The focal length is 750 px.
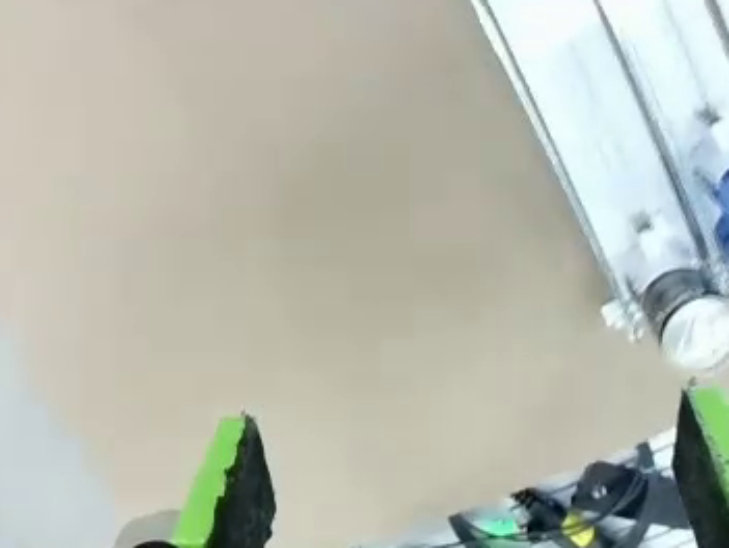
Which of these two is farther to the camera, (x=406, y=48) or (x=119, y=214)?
(x=119, y=214)

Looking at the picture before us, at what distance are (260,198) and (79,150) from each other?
152mm

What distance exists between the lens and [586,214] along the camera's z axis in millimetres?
522

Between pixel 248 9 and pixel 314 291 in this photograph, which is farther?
pixel 314 291

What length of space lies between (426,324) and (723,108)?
273mm

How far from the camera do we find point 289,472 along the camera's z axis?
25.37 inches

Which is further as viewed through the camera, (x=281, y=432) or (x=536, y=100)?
(x=281, y=432)

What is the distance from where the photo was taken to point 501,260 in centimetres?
54.7

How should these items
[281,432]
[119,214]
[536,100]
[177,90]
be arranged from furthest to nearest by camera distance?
[281,432]
[119,214]
[177,90]
[536,100]

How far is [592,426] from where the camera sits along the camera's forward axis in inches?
23.27

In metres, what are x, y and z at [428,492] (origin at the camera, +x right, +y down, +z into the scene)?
(0.054, 0.191, 0.635)

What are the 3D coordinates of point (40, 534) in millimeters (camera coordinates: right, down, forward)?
(-977, 793, 2036)

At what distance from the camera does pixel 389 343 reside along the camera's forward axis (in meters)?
0.584

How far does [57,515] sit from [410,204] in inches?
73.84

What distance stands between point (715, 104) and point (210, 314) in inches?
16.32

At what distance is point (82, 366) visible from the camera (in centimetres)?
63.3

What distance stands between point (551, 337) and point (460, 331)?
2.79 inches

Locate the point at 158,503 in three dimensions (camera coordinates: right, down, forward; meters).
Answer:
(-0.197, 0.220, 0.681)

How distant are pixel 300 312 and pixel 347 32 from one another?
21.6 centimetres

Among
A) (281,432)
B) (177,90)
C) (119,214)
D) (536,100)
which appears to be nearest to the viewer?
(536,100)

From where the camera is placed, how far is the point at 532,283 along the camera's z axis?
0.550 metres

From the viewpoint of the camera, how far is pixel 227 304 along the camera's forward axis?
1.931 feet

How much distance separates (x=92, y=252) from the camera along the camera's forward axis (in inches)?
23.19
